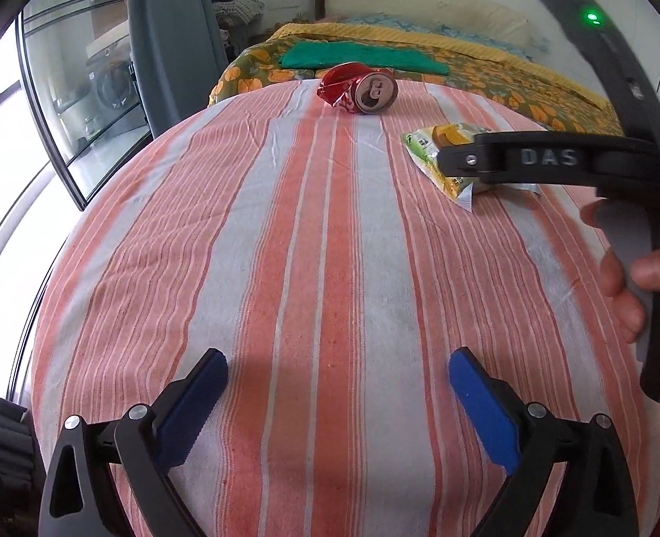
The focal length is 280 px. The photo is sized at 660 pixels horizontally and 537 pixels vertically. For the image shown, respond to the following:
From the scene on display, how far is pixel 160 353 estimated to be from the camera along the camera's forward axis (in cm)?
11.2

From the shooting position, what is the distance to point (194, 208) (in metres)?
0.176

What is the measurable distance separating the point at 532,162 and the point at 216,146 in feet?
0.832

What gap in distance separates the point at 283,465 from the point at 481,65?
1.042 metres

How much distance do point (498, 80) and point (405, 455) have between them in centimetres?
75.0

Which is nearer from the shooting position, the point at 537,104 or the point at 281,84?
the point at 281,84

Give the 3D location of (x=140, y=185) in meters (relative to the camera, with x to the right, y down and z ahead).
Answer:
(-0.176, -0.079, 0.206)

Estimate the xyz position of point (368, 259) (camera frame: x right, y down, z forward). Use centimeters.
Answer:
(2.0, -0.5, 14.4)

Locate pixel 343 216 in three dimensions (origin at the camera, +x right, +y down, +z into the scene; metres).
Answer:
(0.008, -0.031, 0.166)

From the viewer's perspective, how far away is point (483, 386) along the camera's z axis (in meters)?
0.077

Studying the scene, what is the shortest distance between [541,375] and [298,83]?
44.8 cm

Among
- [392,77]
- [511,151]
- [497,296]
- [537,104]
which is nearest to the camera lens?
[511,151]

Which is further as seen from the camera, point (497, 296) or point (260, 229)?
point (260, 229)

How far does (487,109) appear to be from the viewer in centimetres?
31.9

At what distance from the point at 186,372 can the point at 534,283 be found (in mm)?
193

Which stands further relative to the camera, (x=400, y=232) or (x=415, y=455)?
(x=400, y=232)

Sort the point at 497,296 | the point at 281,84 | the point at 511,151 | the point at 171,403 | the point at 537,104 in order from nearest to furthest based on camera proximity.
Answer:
the point at 171,403, the point at 511,151, the point at 497,296, the point at 281,84, the point at 537,104

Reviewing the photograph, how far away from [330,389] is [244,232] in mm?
103

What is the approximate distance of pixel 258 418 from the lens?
96mm

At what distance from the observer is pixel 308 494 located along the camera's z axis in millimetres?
77

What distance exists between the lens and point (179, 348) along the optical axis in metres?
0.114

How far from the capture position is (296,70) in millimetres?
421

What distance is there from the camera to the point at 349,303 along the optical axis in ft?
0.422
